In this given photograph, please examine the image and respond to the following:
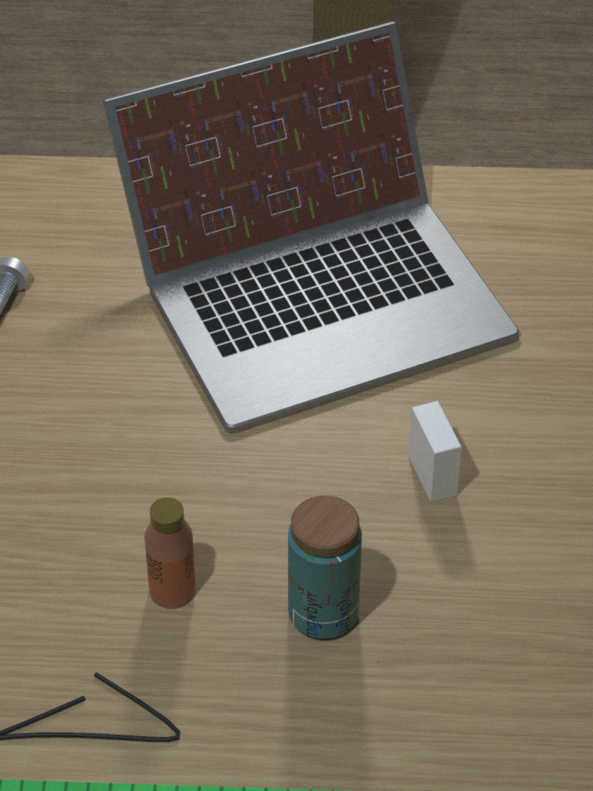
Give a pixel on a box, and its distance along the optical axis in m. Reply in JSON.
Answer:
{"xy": [434, 451], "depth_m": 1.850}

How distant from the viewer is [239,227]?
2.10 m

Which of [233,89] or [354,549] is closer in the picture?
[354,549]

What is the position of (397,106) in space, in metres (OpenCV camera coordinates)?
(0.108, -0.310, 2.131)

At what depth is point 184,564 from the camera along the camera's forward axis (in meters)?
1.77

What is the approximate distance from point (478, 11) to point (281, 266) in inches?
78.84

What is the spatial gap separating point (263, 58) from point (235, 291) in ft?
0.80

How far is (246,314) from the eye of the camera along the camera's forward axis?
2.06 metres

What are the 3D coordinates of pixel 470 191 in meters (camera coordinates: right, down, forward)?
(0.194, -0.227, 2.203)

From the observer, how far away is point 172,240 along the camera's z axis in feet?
6.82

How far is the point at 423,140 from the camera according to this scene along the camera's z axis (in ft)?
12.12

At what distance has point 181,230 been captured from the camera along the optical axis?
2080 millimetres

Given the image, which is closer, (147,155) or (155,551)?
(155,551)

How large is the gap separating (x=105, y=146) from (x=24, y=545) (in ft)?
6.29

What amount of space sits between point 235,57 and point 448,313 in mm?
1914

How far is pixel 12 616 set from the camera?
71.26 inches

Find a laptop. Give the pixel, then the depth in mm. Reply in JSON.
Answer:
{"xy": [296, 229], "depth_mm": 2125}

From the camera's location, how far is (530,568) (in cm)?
184.8

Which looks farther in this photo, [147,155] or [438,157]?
[438,157]
